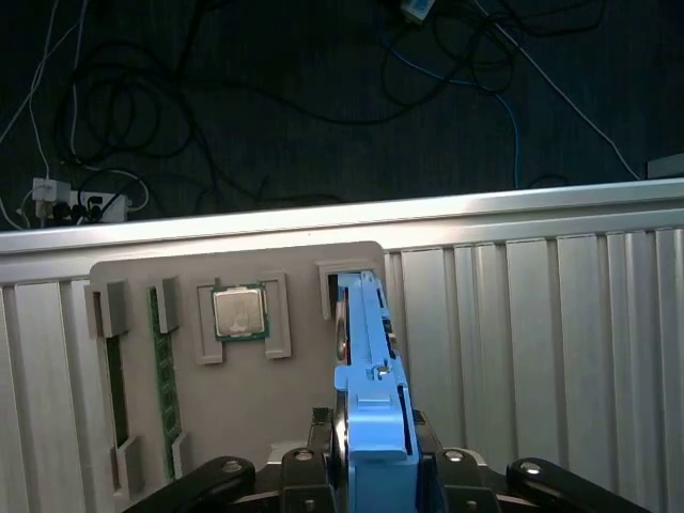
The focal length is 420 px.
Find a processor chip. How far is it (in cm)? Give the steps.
Pixel: (241, 320)
Edges: (238, 287), (242, 339)
Size in pixels = √((242 - 238)² + (339 - 287)²) = 52 px
Actual size ≈ 3.6 cm
Distance from the camera = focal length × actual size / size in pixels = 420 × 3.6 / 52 = 29.1 cm
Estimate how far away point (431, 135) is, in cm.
115.3
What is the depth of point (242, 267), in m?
0.294
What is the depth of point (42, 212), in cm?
106.0
